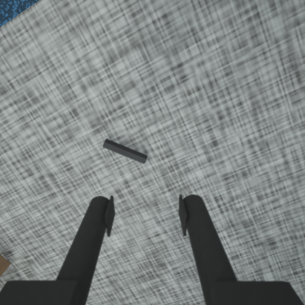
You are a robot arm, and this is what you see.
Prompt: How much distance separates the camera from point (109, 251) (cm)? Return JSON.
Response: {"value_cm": 20.3}

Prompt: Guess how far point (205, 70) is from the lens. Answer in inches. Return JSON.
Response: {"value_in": 5.7}

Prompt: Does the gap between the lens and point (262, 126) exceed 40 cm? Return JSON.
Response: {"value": false}

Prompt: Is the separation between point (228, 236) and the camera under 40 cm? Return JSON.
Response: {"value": true}

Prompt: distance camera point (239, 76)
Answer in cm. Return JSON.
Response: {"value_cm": 14.7}

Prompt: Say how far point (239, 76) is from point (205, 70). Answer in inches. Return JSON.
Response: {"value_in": 1.0}

